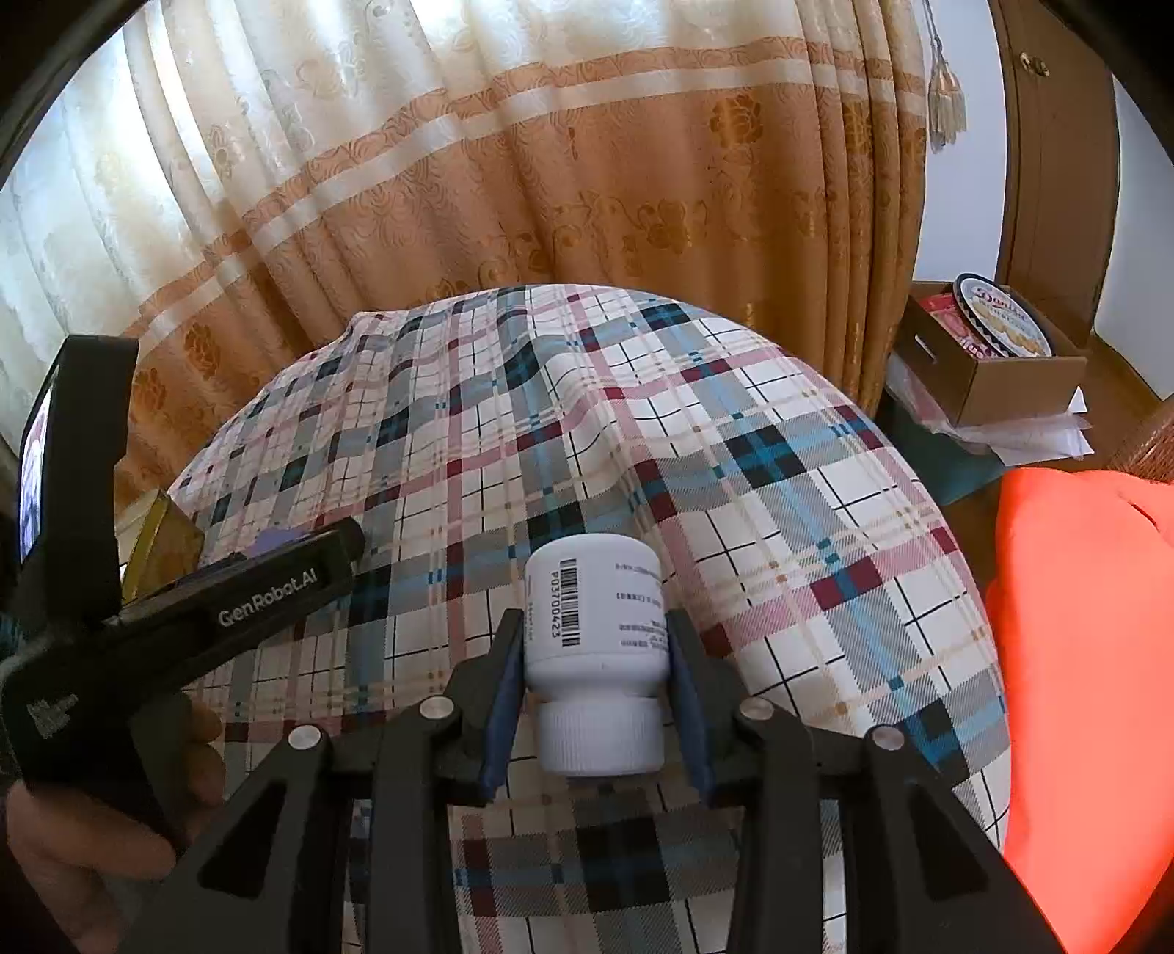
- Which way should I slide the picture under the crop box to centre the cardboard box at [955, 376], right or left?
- Left.
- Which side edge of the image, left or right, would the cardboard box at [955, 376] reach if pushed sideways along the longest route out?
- Left.
